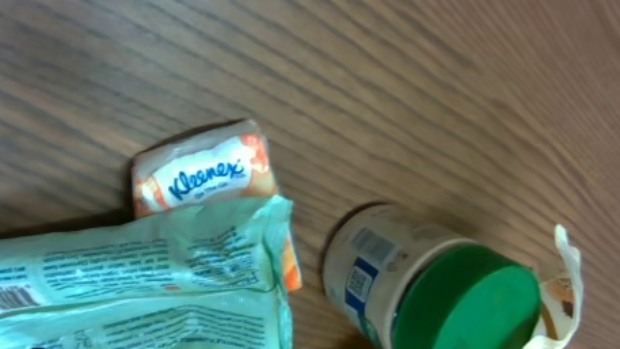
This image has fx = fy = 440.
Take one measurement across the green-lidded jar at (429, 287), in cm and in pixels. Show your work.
True size: about 6.1 cm
Edges: (380, 348), (469, 240)
Apparent size = sqrt((469 - 380)^2 + (348 - 240)^2) = 140 px
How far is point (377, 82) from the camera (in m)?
0.216
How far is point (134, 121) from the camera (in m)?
0.171
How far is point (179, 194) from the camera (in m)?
0.161
